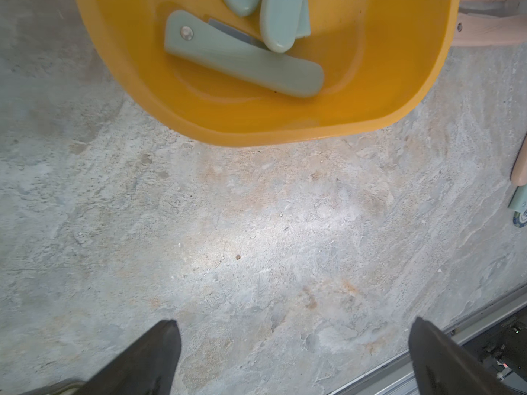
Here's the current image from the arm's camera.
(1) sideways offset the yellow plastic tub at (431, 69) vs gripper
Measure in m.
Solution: Right by 0.072 m.
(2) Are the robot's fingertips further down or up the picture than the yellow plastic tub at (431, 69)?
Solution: Down.
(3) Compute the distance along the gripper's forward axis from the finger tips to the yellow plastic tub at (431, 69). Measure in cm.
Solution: Roughly 8.3 cm.
